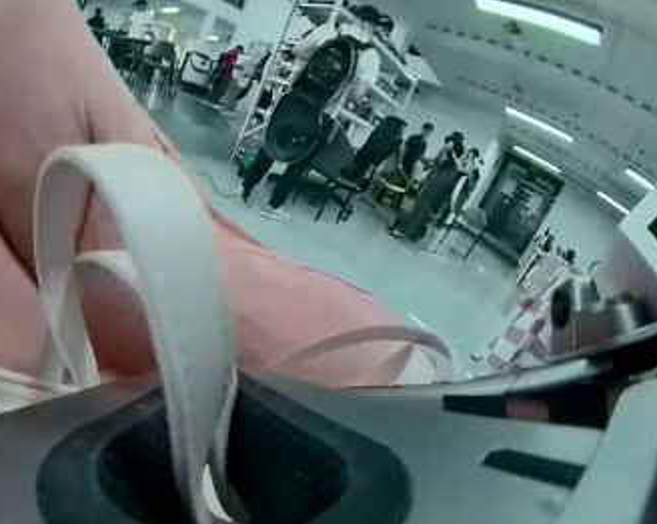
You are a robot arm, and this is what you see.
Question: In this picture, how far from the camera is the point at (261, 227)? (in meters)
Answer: It's 2.103 m away.

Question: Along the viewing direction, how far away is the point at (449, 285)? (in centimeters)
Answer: Maybe 348.7 cm.

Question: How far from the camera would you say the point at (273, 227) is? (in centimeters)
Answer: 221.7 cm, roughly.

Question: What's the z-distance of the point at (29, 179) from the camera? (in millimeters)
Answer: 178 mm from the camera.

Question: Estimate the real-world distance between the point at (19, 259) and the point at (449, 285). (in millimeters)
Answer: Looks like 3670 mm.

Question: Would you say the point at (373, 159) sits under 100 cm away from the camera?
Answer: no

